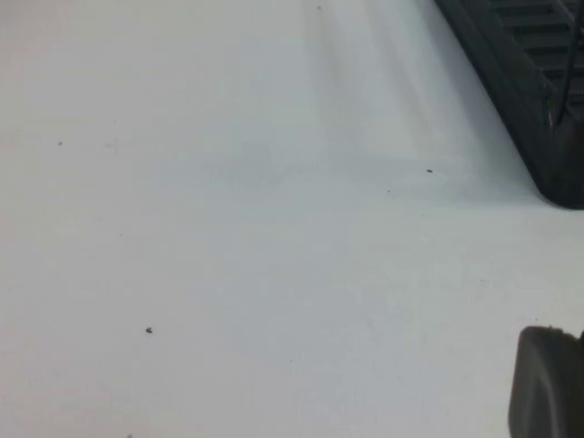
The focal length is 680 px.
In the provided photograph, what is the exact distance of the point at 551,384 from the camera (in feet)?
0.295

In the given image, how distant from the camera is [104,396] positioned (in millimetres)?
285

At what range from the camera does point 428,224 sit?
0.357 meters

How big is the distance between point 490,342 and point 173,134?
0.247 m

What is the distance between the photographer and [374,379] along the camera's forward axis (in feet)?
0.922

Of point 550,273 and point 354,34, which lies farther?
point 354,34

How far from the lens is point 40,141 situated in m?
0.452

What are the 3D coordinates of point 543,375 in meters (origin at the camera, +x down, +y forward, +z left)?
(0.022, 0.094, -0.035)

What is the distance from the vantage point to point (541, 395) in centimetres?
9.3

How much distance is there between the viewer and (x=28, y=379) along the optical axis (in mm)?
296

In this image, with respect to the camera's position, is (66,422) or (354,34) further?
(354,34)

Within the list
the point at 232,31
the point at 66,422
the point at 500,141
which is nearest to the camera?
the point at 66,422

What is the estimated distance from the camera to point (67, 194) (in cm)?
40.2

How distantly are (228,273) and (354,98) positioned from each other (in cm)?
18.1

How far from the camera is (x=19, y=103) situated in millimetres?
495

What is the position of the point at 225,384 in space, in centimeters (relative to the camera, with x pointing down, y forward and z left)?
(6.9, 28.5, 2.8)

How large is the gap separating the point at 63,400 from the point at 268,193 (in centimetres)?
15.8

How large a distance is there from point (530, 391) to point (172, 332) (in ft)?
0.752

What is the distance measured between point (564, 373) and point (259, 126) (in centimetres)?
36.6

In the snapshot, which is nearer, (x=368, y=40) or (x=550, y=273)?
(x=550, y=273)

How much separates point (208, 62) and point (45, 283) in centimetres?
24.3

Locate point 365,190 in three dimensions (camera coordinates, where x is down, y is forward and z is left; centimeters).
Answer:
(-1.6, 38.3, -4.1)

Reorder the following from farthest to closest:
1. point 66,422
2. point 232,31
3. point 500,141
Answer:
point 232,31 > point 500,141 > point 66,422
